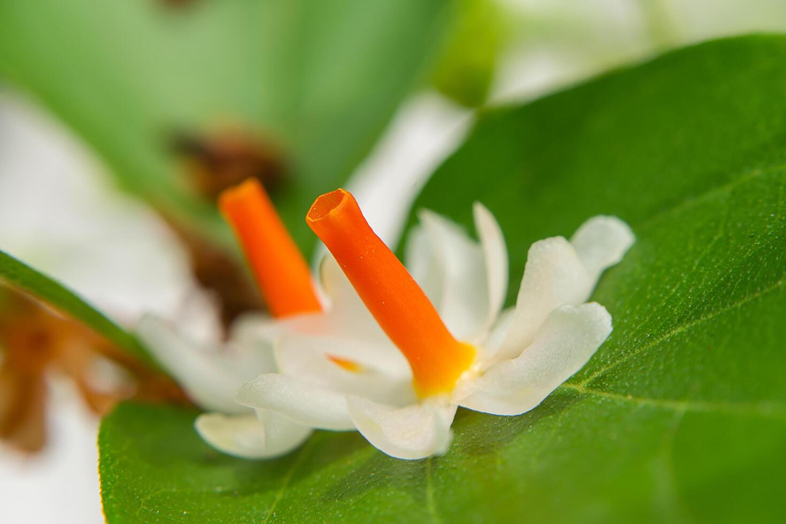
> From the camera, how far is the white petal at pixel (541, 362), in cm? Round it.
Estimated at 6cm.
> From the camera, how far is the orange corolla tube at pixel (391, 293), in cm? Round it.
Estimated at 6cm.
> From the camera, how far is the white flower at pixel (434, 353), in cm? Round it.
Estimated at 6cm.
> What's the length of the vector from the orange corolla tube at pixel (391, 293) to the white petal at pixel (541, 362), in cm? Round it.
1cm or so.
